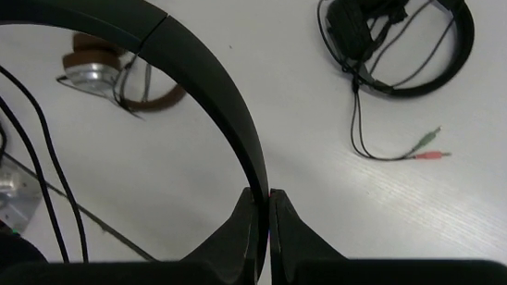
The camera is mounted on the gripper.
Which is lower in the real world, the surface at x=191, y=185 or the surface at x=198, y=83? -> surface at x=191, y=185
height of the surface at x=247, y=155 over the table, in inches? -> 15.7
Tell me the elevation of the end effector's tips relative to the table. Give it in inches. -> 14.3
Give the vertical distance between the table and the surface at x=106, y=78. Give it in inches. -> 1.4
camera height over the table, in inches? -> 20.0
